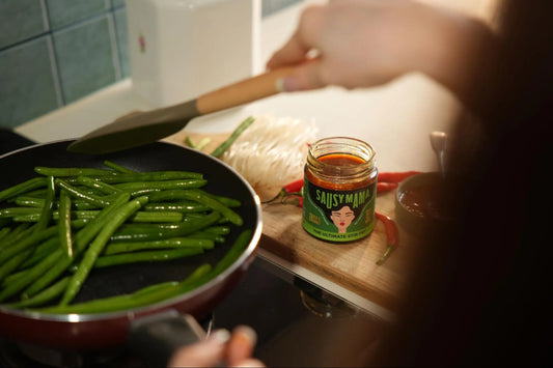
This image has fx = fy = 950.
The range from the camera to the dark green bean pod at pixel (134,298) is 73.5 centimetres.
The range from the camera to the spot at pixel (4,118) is 108.7 centimetres.
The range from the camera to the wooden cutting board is 87.0 centimetres.
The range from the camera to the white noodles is 98.4 centimetres.
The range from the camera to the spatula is 78.4 centimetres.
